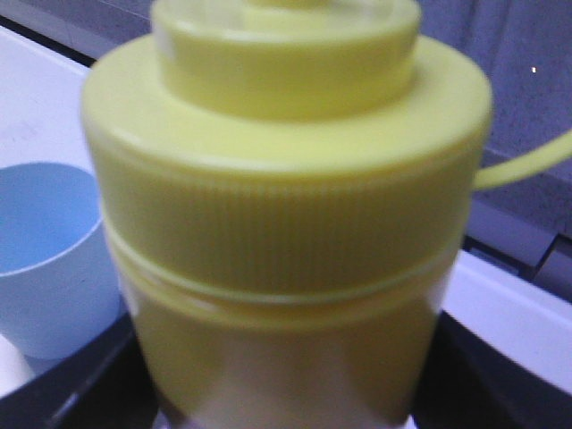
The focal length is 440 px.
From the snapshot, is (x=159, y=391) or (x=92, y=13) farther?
(x=92, y=13)

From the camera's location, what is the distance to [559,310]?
329mm

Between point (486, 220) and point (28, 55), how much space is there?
1.916 feet

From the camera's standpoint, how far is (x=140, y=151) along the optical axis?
0.055 meters

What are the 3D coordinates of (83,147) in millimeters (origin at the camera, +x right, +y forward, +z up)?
(-199, 442, 56)

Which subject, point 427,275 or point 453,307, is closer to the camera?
point 427,275

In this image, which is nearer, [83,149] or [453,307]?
[453,307]

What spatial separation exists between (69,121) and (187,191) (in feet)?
1.584

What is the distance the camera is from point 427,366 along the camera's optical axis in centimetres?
9.1

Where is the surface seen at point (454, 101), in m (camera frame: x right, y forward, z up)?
(0.026, 0.067, 0.016)

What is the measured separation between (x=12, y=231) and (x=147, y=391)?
0.606 ft

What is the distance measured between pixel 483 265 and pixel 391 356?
317 mm

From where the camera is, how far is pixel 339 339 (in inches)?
2.57

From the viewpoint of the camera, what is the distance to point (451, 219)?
71mm

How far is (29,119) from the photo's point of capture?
47.4 cm

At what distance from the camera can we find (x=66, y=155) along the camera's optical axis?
432mm

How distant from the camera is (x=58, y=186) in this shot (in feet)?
0.760

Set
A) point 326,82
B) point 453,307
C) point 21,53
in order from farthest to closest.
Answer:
1. point 21,53
2. point 453,307
3. point 326,82

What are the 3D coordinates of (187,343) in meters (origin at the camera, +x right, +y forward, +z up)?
(-0.015, 0.068, -0.022)

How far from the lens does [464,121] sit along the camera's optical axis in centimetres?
6.3

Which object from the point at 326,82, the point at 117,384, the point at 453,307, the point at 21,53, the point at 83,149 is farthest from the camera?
the point at 21,53

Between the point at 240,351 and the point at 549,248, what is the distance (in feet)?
1.124

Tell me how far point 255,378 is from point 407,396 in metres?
0.024
